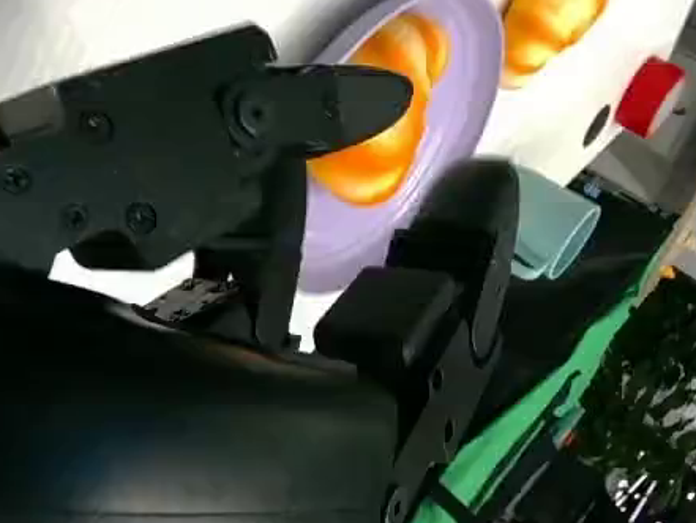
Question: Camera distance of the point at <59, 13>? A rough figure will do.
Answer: 20 cm

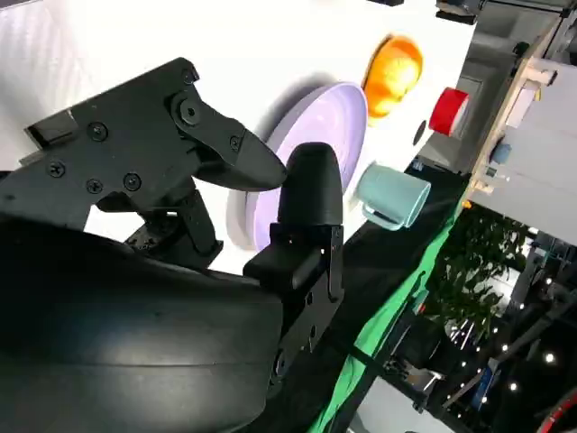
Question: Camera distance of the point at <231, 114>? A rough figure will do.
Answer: 26 cm

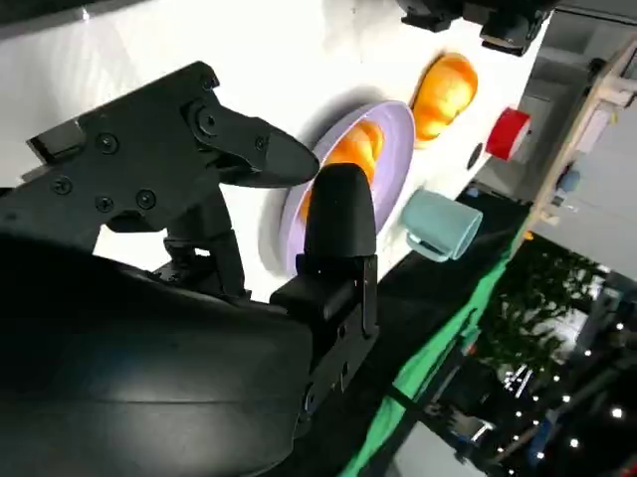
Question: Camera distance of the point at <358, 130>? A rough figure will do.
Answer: 33 cm

